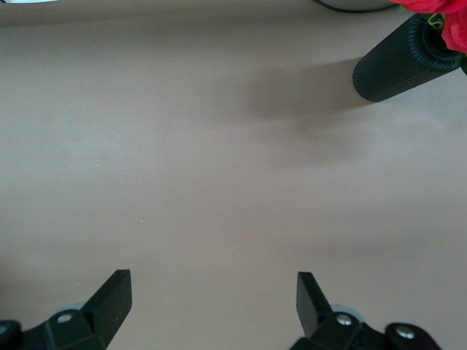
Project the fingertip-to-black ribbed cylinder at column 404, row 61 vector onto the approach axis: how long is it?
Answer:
25.7 centimeters.
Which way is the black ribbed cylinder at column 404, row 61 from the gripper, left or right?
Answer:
Right.
